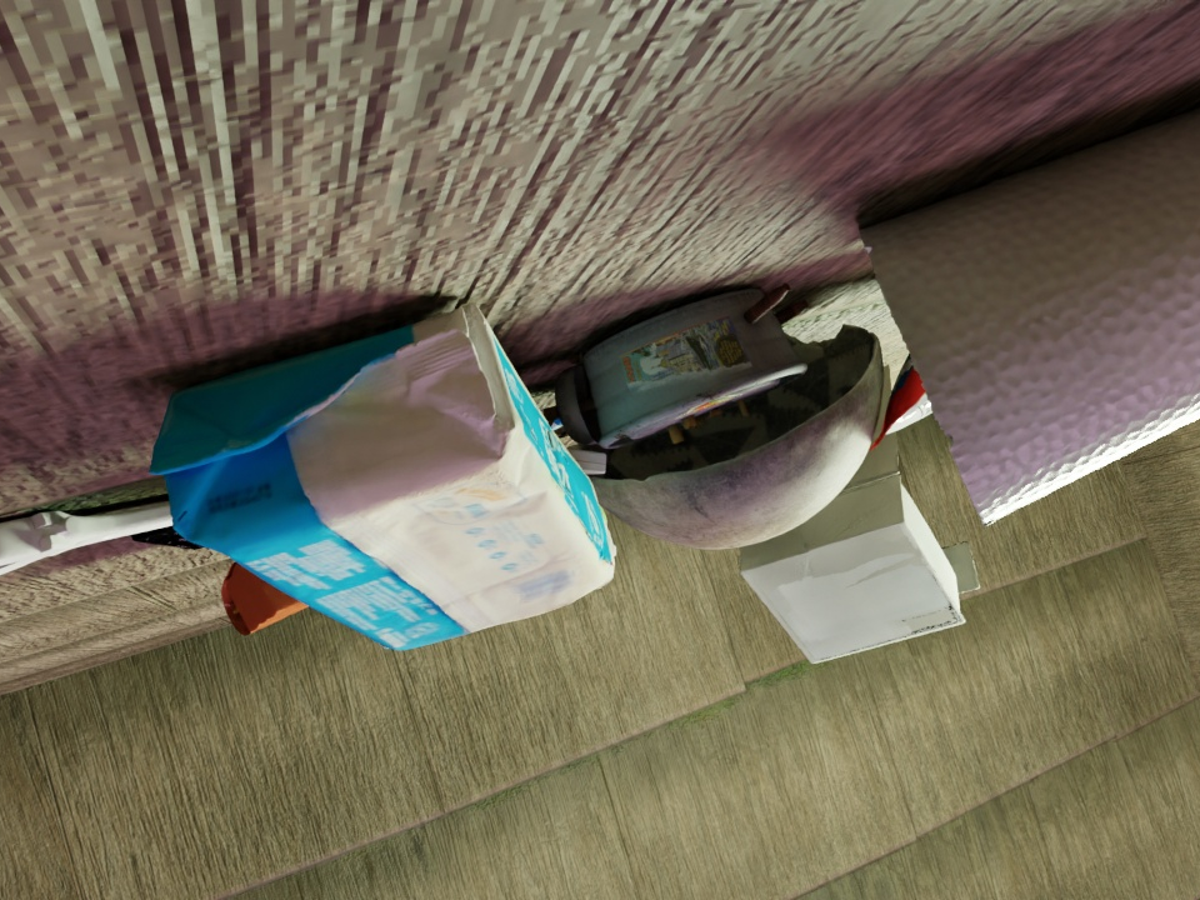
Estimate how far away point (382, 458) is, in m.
0.421
